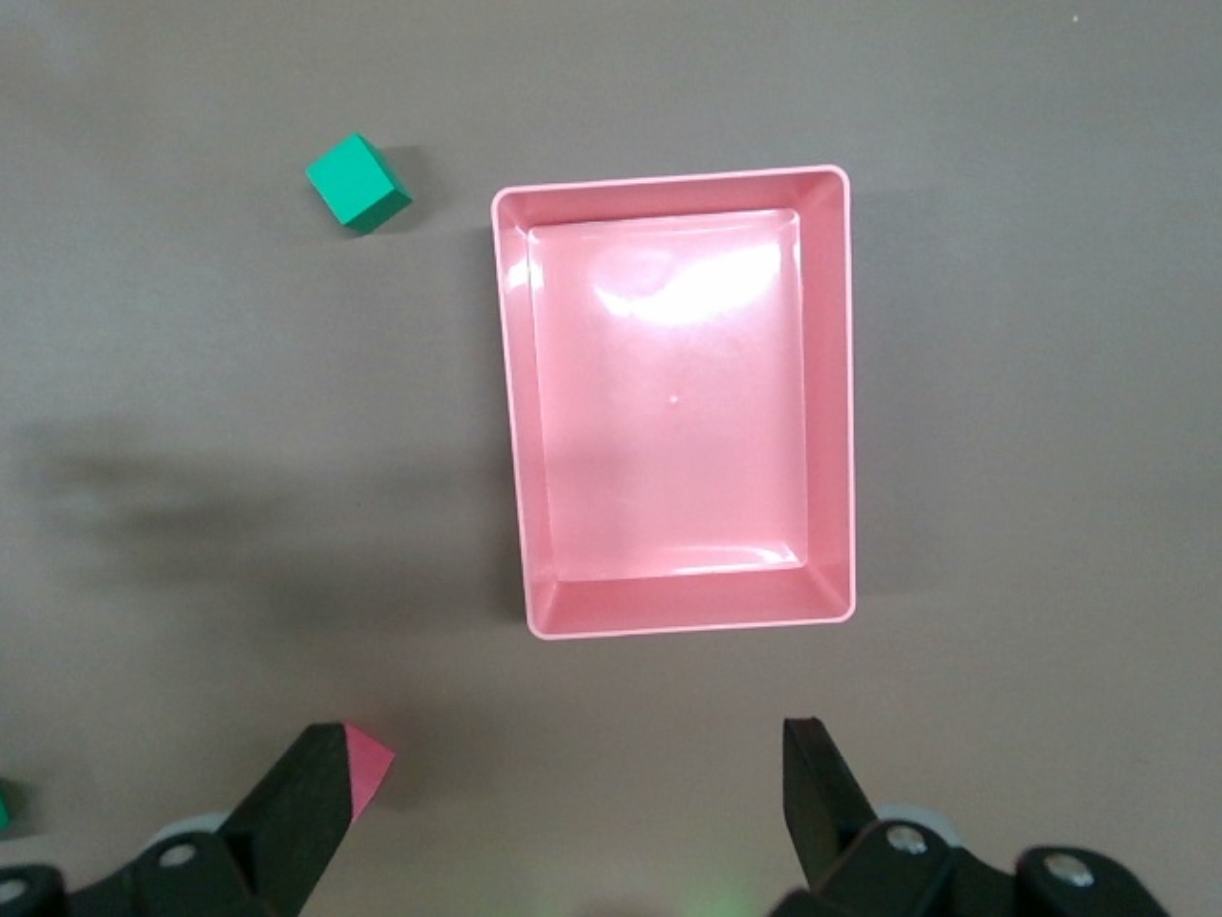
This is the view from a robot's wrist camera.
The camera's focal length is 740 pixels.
The pink tray near [676, 314] lies at roughly 60 centimeters from the camera.
Width-wise, the green cube near [354, 180] comes in at 5 centimeters.
Relative to the camera, the green cube near [354, 180] sits at a depth of 54 centimeters.
